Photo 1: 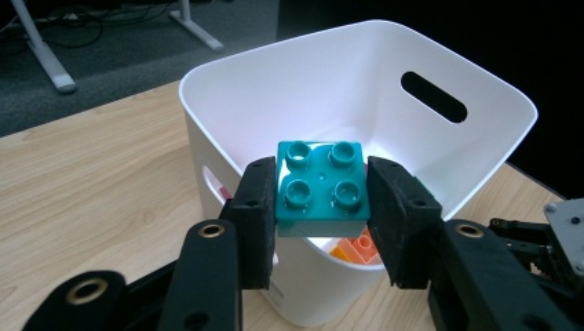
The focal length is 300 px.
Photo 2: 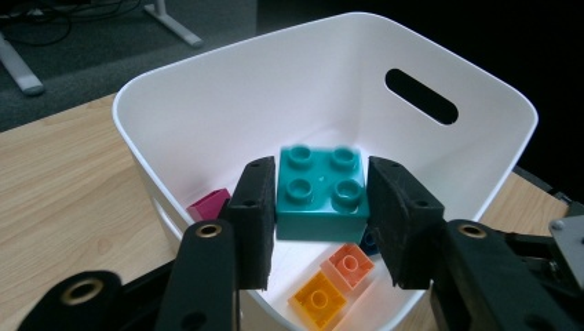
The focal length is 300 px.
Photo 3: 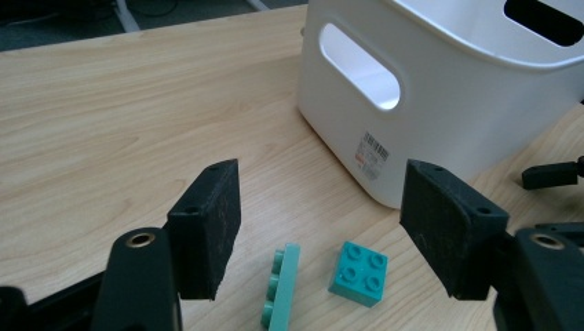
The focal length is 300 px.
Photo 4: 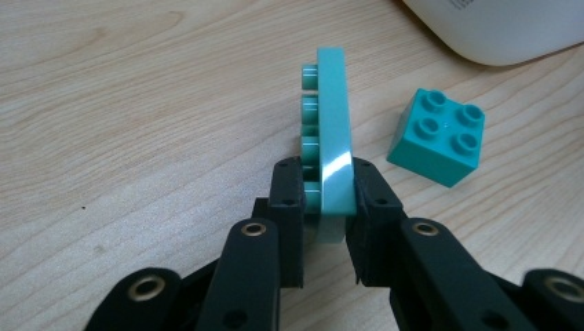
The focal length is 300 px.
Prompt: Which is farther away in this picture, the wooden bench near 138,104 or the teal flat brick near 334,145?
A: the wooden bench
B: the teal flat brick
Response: A

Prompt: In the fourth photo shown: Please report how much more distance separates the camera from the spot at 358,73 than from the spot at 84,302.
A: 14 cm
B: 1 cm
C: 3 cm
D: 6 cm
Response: D

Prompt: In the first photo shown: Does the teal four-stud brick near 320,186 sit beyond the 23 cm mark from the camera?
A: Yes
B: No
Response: B

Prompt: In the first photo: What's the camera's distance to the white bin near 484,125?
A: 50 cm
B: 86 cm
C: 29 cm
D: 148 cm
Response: C

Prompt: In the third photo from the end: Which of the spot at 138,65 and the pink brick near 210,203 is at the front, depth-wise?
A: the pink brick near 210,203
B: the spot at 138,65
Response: A

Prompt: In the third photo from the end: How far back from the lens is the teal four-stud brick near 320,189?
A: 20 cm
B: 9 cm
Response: B

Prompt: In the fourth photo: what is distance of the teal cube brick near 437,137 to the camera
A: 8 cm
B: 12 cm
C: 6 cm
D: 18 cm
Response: B

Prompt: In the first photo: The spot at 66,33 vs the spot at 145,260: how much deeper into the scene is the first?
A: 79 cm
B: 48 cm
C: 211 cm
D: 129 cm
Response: D

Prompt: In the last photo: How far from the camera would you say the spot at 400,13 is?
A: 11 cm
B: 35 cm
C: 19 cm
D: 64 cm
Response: C

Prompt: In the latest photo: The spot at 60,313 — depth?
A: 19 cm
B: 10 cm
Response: B

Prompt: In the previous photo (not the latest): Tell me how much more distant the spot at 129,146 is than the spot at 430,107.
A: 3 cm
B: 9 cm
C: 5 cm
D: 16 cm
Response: B

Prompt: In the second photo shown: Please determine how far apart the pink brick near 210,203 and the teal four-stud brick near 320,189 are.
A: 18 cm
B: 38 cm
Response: A

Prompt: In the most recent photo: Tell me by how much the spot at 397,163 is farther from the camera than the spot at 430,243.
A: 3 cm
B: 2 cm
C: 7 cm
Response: C

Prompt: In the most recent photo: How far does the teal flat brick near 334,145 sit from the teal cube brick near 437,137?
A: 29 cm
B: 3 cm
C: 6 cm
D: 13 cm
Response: C

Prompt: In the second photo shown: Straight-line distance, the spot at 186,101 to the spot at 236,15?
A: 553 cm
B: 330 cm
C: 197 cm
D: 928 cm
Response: C

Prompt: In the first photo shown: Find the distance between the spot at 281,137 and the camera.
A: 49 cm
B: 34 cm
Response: B

